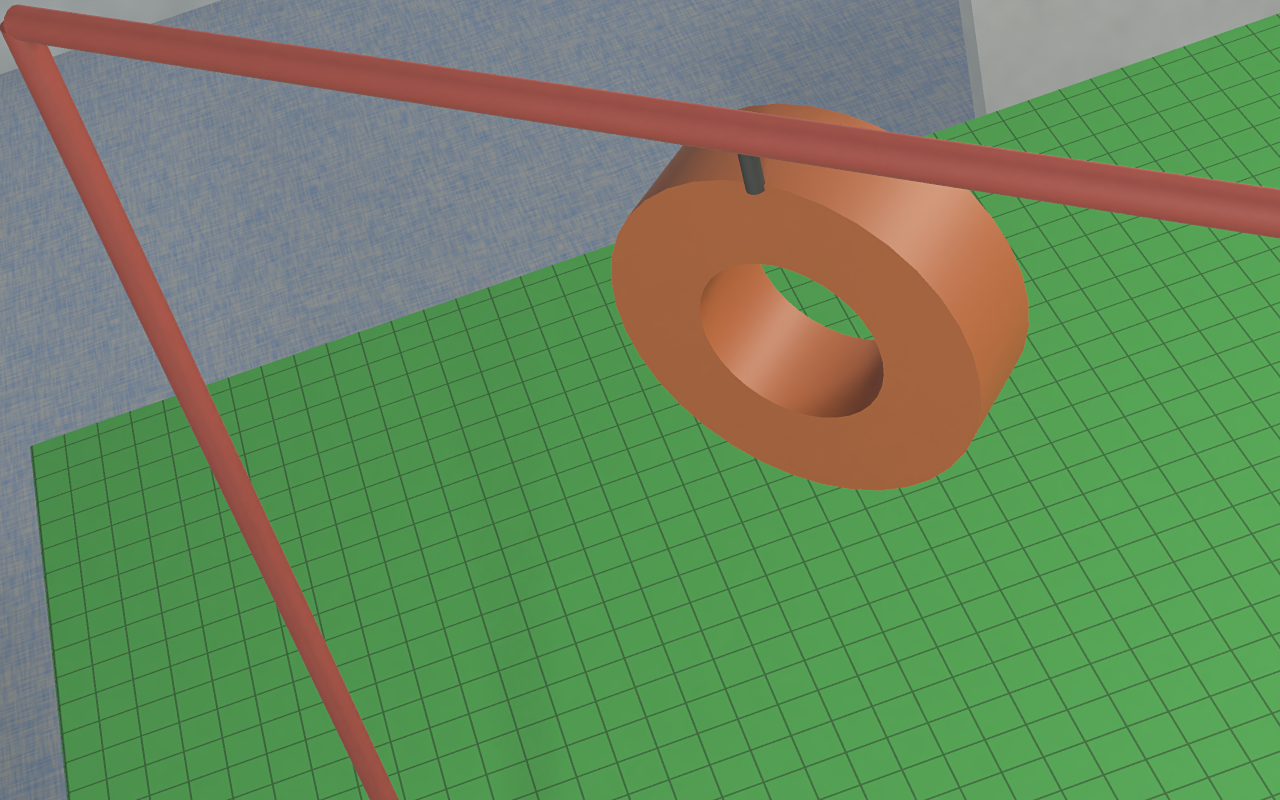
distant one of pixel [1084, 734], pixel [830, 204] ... pixel [1084, 734]
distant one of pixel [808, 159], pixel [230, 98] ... pixel [230, 98]
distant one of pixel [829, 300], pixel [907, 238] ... pixel [829, 300]
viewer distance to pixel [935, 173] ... 12.4 inches
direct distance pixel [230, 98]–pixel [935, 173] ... 99.2 inches
